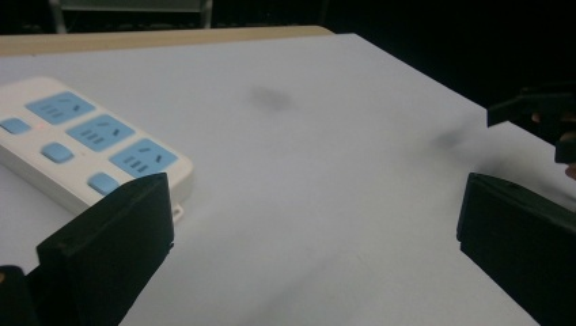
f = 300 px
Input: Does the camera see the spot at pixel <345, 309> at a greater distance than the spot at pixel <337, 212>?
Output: No.
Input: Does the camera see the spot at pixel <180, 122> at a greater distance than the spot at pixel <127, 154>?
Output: Yes.
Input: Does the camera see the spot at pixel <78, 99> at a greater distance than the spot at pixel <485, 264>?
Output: Yes.
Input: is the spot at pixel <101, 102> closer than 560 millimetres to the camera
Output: Yes.
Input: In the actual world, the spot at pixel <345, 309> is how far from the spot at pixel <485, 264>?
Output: 144 millimetres.
